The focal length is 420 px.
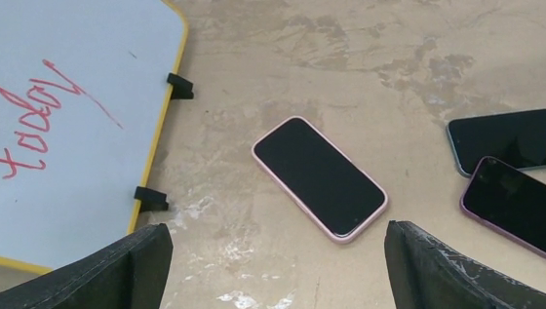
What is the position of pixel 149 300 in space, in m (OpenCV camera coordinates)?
(-0.037, 0.044, 0.127)

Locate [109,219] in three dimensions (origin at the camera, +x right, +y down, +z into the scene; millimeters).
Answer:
(-153, 62, 404)

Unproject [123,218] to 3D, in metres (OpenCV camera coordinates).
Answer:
(-0.144, 0.062, 0.414)

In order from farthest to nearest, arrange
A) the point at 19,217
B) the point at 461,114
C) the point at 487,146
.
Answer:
the point at 461,114 > the point at 487,146 > the point at 19,217

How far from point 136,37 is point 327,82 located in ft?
0.75

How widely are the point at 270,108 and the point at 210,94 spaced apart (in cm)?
8.0

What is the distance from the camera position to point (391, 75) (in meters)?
0.52

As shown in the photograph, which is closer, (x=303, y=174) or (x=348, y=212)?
(x=348, y=212)

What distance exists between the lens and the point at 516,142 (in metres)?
0.44

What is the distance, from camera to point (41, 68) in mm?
396

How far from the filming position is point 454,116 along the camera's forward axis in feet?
1.56

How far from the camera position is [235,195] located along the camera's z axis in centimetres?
45.3

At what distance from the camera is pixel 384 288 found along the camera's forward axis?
38.9 centimetres

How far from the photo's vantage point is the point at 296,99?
0.51 m

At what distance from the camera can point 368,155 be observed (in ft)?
1.51

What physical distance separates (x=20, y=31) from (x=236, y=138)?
9.00 inches

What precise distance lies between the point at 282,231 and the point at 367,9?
1.123 feet

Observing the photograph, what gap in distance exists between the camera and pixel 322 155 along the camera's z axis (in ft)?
1.49

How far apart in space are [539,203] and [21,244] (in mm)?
477

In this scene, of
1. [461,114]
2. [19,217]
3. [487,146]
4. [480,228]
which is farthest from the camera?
[461,114]

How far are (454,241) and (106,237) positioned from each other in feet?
1.10

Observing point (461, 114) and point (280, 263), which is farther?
point (461, 114)

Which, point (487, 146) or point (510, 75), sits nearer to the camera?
point (487, 146)
